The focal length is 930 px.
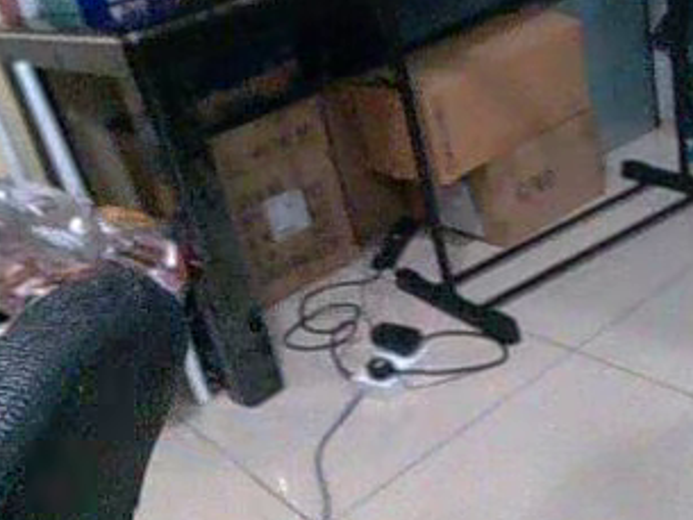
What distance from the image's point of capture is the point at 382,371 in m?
1.58

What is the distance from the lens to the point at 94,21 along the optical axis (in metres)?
1.61

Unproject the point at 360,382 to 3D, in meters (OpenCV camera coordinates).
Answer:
(0.027, 0.213, 1.636)

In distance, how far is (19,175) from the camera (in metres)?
1.99

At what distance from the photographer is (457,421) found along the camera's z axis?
1476 millimetres

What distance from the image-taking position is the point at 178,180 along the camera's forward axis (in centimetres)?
149.7

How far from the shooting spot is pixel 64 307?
0.296 ft

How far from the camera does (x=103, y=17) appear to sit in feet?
5.30

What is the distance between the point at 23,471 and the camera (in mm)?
68

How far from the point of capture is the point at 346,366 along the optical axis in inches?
66.54
